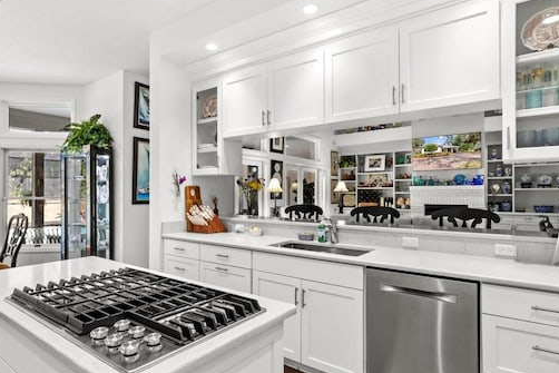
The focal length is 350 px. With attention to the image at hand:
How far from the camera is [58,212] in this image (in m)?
4.91

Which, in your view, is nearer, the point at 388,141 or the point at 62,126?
the point at 388,141

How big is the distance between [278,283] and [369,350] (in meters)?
0.72

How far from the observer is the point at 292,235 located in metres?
3.16

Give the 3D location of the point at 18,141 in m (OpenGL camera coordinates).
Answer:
(-3.69, 0.63, -4.72)

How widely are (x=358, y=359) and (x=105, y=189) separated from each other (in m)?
3.55

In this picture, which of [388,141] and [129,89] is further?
[129,89]

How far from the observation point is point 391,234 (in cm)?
265

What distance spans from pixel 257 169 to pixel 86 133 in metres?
2.31

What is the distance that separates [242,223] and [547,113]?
2532 millimetres

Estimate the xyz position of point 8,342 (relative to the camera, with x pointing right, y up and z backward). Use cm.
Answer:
(-91, -52, -110)

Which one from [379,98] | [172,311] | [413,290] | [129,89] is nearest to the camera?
[172,311]

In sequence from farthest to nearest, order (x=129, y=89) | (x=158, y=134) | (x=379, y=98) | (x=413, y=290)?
(x=129, y=89), (x=158, y=134), (x=379, y=98), (x=413, y=290)

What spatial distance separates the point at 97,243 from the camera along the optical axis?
4.11m

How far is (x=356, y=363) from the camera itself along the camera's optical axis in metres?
2.15

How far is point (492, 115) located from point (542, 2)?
0.67m

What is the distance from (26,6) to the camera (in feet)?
9.13

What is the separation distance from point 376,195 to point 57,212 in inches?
177

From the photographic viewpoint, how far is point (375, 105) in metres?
2.55

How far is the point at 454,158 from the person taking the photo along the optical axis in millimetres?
2653

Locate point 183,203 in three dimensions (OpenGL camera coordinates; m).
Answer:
(-1.00, -0.17, -3.54)

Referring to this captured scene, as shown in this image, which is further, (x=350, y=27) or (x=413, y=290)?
(x=350, y=27)

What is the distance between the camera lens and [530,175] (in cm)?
250
